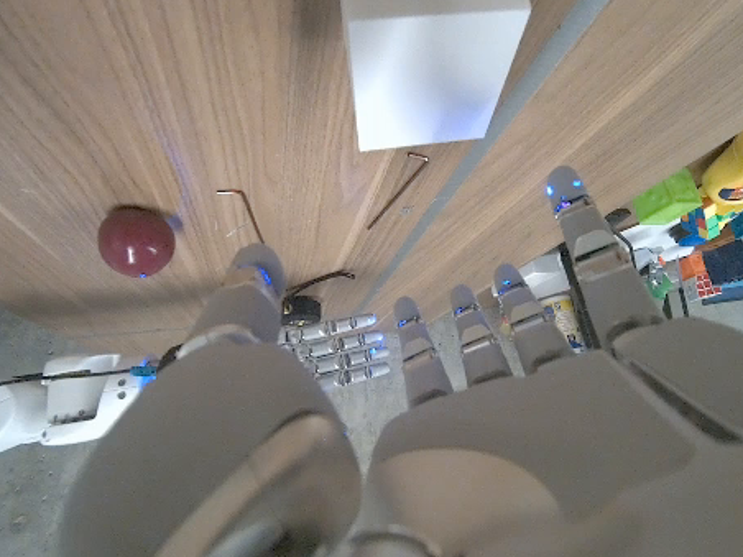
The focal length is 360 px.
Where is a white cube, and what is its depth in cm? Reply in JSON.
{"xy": [433, 22], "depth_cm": 13.3}
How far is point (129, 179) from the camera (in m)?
0.274
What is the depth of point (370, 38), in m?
0.135
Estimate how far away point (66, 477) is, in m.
0.698
